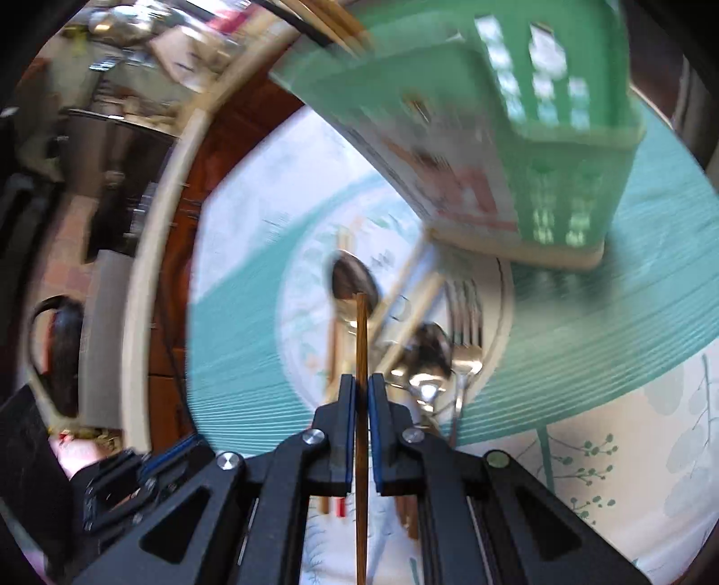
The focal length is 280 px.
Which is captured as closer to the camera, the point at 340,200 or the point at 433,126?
the point at 433,126

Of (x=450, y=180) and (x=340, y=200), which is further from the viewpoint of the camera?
(x=340, y=200)

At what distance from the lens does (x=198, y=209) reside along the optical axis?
1.870ft

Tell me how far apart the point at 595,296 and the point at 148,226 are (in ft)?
2.341

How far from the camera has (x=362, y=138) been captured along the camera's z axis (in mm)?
102

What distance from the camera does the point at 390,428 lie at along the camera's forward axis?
87 mm

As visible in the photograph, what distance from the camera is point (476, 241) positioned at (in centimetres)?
15.1

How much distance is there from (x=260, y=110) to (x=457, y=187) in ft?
3.002

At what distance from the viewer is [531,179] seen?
80mm

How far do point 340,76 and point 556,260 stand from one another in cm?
13.7

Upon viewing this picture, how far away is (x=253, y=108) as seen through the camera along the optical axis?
674 millimetres

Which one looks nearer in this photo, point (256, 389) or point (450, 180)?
point (450, 180)

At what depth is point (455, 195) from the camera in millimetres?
116

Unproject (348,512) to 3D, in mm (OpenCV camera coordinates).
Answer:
(-9, 151, 165)

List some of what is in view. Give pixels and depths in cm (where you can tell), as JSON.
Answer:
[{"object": "brown wooden chopstick", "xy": [361, 342]}, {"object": "green utensil holder", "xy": [562, 149], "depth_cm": 5.9}]

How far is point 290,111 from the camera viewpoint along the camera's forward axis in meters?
0.724

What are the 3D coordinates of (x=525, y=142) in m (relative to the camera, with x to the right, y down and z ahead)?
(0.052, -0.053, 0.065)

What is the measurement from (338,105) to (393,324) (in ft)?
0.436
